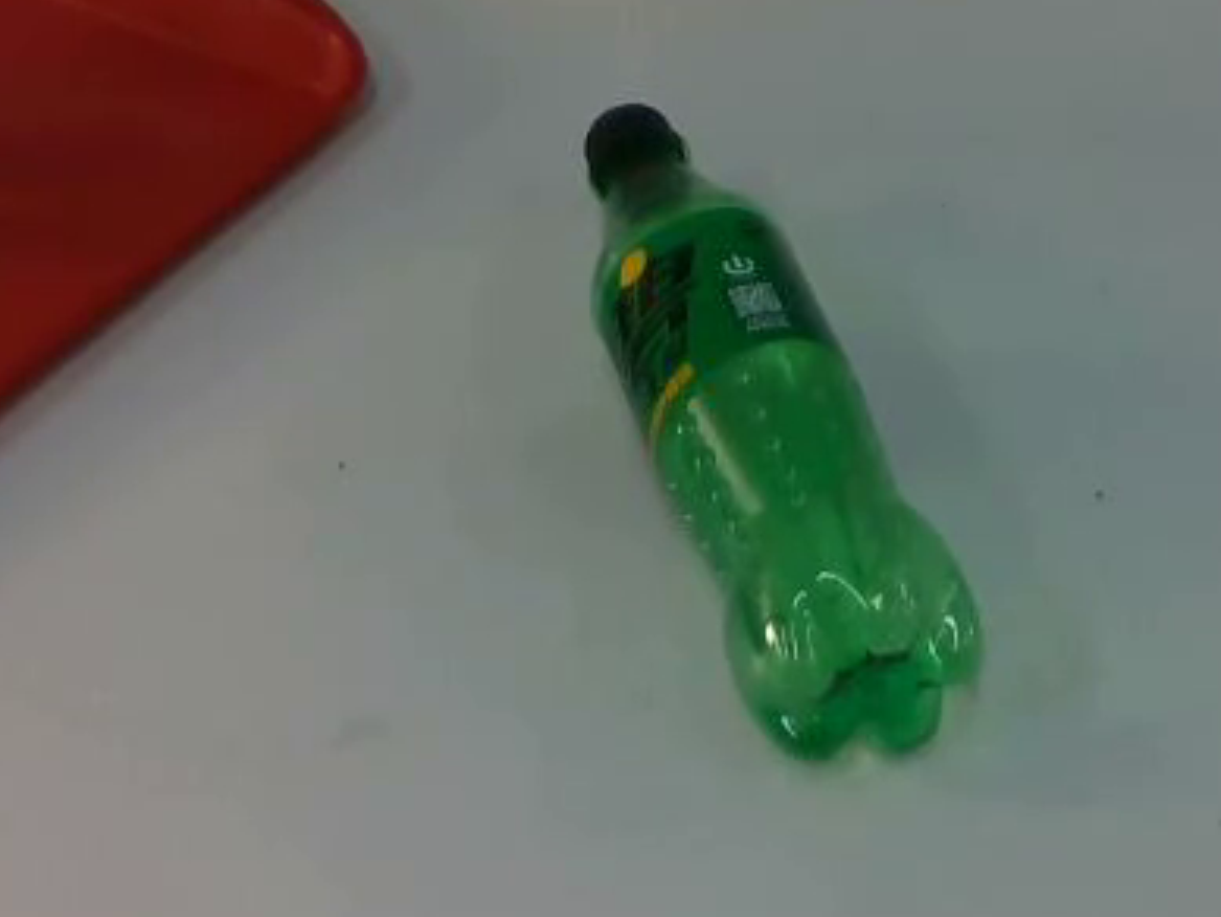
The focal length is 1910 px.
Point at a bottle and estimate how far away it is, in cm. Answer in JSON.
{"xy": [849, 598], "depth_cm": 45.0}
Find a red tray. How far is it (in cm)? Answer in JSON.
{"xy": [95, 70], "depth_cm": 68.0}
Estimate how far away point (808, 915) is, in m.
0.445
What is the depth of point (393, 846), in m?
0.465
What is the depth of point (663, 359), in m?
0.496
